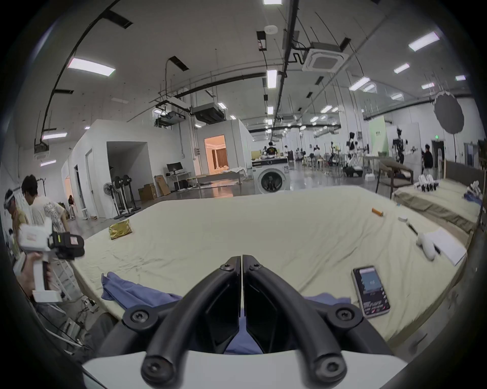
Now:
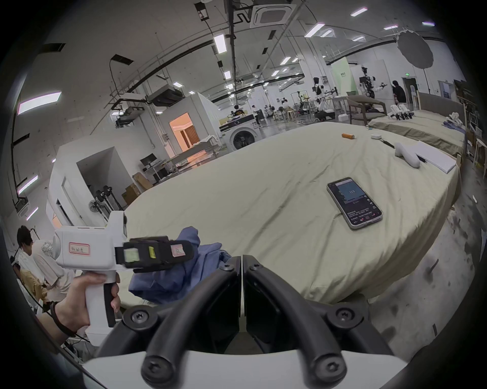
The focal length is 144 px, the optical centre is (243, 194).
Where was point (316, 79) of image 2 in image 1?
[351, 134]
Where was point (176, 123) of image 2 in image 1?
[210, 141]
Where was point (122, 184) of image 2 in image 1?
[142, 179]
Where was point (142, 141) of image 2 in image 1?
[174, 148]
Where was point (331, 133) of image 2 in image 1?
[362, 203]
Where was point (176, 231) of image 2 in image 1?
[195, 270]
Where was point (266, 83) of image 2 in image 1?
[303, 127]
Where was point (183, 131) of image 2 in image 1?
[214, 150]
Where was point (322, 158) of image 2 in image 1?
[351, 235]
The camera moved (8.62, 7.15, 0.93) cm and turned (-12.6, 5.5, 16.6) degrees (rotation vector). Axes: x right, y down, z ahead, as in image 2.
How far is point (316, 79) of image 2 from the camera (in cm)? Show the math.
In image 1: (351, 134)
Lens distortion: too large to triangulate
Estimated depth: about 339.6 cm
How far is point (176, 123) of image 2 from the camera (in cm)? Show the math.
In image 1: (210, 141)
Lens distortion: too large to triangulate
Estimated depth: about 638.4 cm
